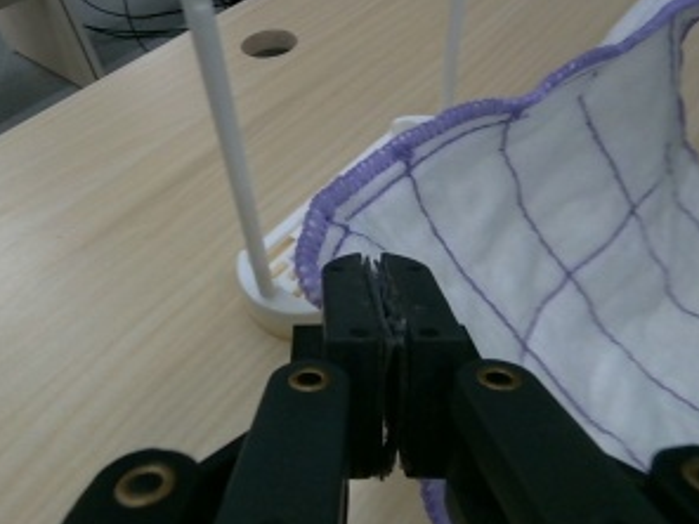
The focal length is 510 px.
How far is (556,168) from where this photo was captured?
0.194m

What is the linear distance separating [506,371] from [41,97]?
1.841m

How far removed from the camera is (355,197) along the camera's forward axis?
0.142 metres

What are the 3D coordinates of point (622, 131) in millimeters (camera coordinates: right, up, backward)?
(107, 52, -204)

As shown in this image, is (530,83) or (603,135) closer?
(603,135)

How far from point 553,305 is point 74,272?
0.822 feet

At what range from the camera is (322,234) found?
0.435 feet

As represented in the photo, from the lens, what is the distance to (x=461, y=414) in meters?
0.069

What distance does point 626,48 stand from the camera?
0.606 ft

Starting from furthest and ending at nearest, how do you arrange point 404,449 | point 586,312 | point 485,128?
point 586,312, point 485,128, point 404,449

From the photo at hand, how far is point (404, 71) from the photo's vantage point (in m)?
0.400

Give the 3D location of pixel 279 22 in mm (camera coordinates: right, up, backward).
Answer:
(-64, 219, -464)

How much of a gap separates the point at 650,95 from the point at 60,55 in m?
1.754

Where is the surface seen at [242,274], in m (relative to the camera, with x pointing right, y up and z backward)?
(-0.052, -0.006, -0.246)

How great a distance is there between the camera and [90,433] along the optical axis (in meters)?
0.225

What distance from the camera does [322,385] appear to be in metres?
0.069

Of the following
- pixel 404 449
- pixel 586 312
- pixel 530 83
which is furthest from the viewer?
pixel 530 83

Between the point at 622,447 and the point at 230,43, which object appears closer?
the point at 622,447

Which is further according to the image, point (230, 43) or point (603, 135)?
point (230, 43)

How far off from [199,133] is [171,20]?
1.731m

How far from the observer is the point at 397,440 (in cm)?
8.2

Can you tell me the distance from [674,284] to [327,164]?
0.204 metres

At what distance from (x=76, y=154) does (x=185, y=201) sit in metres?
0.105
